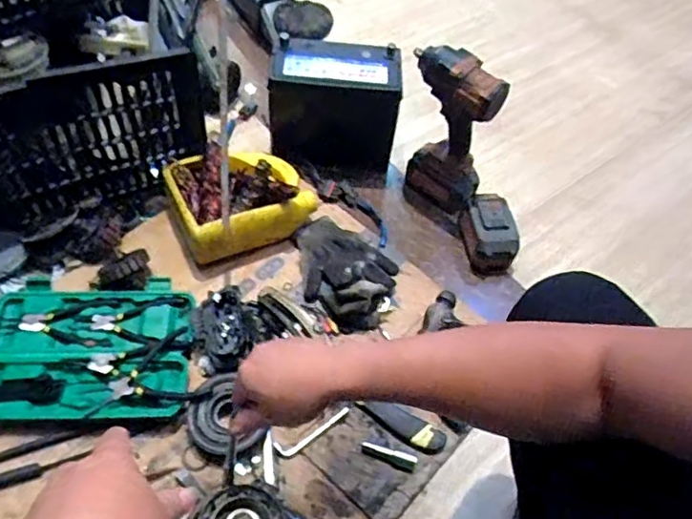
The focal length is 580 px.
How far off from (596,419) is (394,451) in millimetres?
427

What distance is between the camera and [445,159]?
1.108m

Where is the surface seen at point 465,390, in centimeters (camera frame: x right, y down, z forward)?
(9.8, 10.8, 47.6)

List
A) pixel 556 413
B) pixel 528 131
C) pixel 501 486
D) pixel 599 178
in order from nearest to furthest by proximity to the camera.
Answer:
1. pixel 556 413
2. pixel 501 486
3. pixel 599 178
4. pixel 528 131

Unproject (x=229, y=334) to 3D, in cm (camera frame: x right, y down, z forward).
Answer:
(-16.6, 10.7, 83.5)

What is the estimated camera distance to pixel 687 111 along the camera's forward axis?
1517 millimetres

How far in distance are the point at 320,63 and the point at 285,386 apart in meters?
0.676

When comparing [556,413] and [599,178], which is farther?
[599,178]

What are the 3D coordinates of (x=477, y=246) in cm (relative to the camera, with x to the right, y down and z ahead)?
(23.3, -2.3, 101.8)

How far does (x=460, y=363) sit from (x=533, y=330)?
66 mm

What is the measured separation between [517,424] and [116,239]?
747 mm

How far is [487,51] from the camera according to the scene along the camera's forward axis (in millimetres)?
1779

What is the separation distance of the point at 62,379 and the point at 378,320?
47.1 centimetres

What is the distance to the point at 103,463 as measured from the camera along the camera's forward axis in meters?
0.341

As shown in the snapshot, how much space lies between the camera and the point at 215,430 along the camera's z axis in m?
0.792

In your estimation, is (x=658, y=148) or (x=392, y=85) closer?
(x=392, y=85)

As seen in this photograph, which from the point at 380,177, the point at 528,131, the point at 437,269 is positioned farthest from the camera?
the point at 528,131

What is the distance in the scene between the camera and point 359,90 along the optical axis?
1.022 m

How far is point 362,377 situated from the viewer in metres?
0.493

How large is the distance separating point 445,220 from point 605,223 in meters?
0.377

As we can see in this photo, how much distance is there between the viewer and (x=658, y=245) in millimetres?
1236

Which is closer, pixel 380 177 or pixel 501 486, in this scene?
pixel 501 486

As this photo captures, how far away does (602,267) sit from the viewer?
3.858 ft
